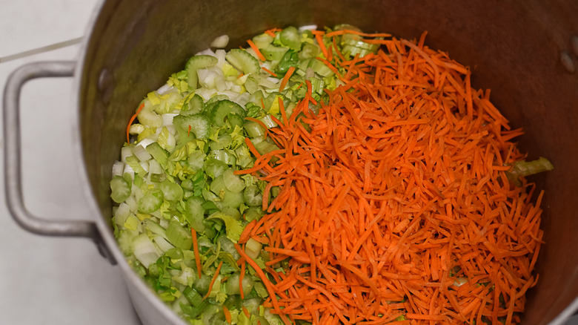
> Can I get the width of the celery stalk piece located at column 527, row 168, in cm?
1.1 cm
> length the orange vegetable located at column 196, row 252 please
A) 4.8 cm B) 2.4 cm C) 3.4 cm D) 6.7 cm
C
